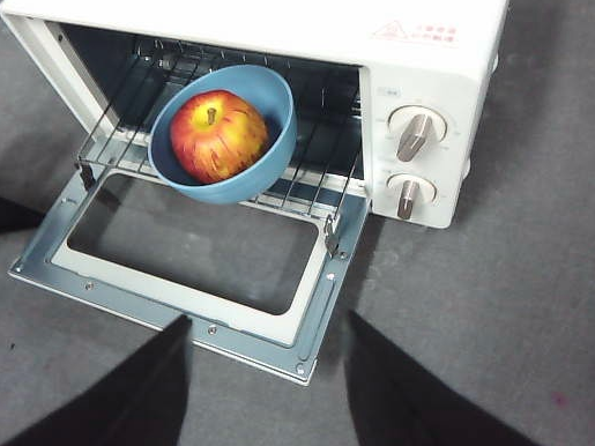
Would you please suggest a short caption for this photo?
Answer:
Apple in a blue bowl on an oven rack
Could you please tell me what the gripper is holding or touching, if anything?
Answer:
The gripper does not appear to be holding or touching anything.
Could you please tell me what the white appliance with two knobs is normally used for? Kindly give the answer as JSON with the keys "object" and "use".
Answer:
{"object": "toaster oven", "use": "toasting, baking or heating food"}
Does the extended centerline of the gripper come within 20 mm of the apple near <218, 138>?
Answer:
no
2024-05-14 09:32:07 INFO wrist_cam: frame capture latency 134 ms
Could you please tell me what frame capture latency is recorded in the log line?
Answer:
The recorded frame capture latency is 134 ms.
